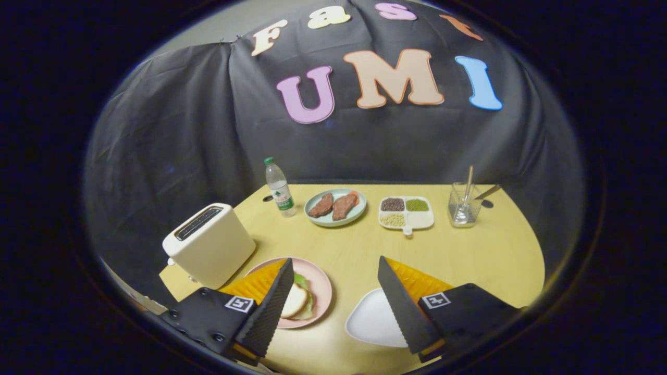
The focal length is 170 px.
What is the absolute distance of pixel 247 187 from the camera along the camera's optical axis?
0.942 metres

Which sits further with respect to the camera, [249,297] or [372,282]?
[372,282]

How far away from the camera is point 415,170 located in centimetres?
64.1

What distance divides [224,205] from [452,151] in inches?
30.88

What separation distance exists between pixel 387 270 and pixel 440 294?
5.4 centimetres

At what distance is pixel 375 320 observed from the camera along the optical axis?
0.710 ft

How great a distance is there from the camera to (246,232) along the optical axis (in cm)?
40.4

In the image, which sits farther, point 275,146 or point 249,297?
point 275,146

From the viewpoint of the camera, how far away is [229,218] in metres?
0.352

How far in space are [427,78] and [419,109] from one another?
15.3cm

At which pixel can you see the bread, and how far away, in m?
[295,301], 0.252 m

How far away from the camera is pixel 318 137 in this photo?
69.7cm

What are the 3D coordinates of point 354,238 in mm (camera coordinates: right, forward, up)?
(43, 443, -137)

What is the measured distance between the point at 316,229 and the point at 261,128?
0.662m

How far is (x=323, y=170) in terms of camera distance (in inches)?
31.37

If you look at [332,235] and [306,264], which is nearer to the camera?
[306,264]

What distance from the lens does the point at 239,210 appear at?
0.687 m

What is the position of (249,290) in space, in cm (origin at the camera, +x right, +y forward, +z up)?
(-5.6, 8.1, -7.0)
